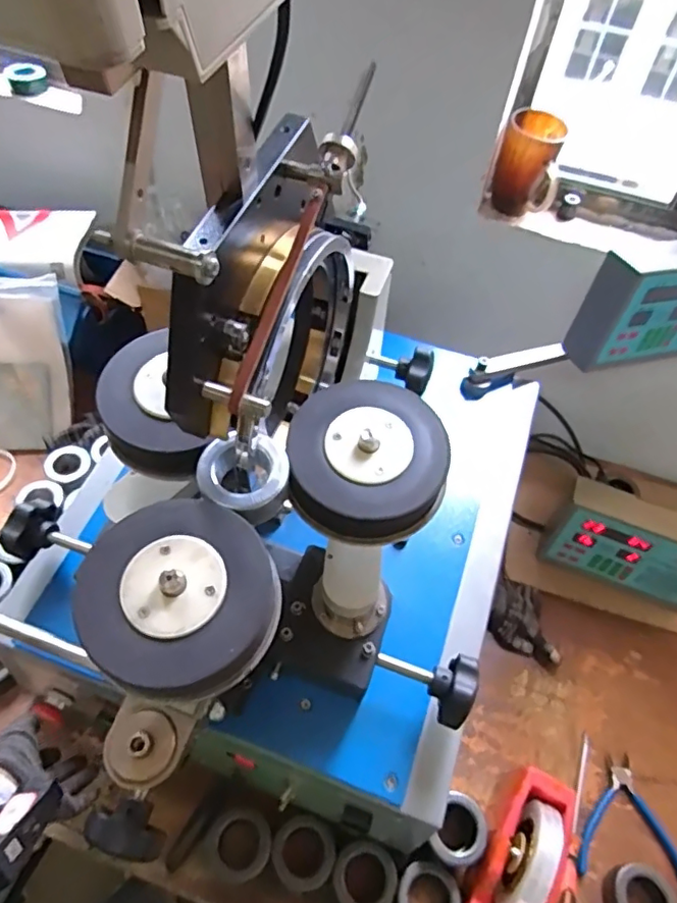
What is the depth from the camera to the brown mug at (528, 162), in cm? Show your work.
Opposite edges: (538, 109), (513, 218)
Physical size across the view ≈ 16.1 cm
Apparent size = √((538 − 513)² + (218 − 109)²) = 112 px
Focal length ≈ 580 px
Distance from the camera = focal length × physical size / apparent size = 580 × 16.1 / 112 = 83.4 cm
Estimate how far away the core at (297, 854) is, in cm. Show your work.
Opposite edges: (300, 814), (300, 894)
Physical size across the view ≈ 8.9 cm
Apparent size = 894 − 814 = 80 px
Distance from the camera = focal length × physical size / apparent size = 580 × 8.9 / 80 = 64.5 cm
